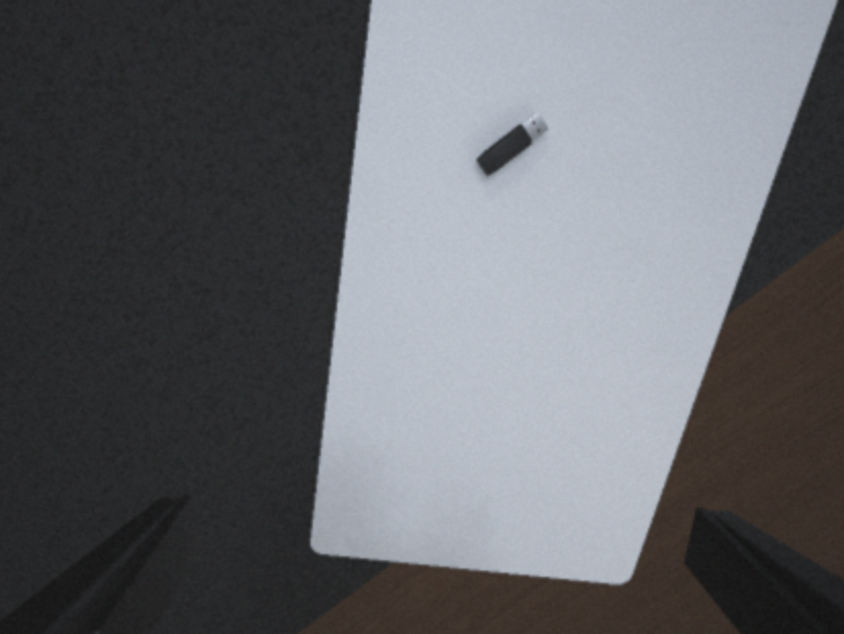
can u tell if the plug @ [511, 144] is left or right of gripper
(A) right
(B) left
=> (A) right
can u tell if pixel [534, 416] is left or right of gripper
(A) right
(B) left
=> (A) right
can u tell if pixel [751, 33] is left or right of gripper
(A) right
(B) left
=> (A) right
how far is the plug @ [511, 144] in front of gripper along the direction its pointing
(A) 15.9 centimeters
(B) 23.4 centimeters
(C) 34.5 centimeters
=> (B) 23.4 centimeters
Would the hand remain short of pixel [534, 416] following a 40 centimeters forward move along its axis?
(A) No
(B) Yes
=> (A) No
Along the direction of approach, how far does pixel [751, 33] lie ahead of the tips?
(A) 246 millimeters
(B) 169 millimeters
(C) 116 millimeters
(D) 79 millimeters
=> (A) 246 millimeters
